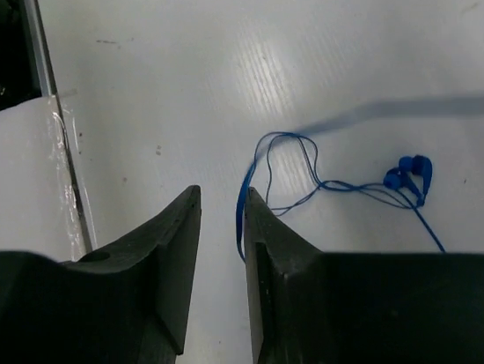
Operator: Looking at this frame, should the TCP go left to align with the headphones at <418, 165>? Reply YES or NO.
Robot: NO.
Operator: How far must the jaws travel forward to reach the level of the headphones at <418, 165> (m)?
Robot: 0.082 m.
